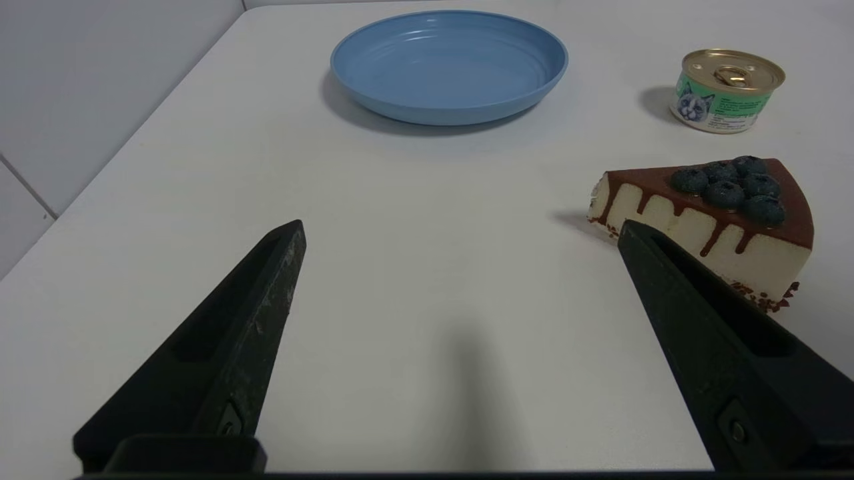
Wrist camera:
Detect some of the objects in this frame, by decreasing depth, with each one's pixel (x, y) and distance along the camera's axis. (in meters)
blue plate: [454, 67], 0.392 m
cat food can: [717, 91], 0.293 m
chocolate blueberry cake slice: [747, 219], 0.188 m

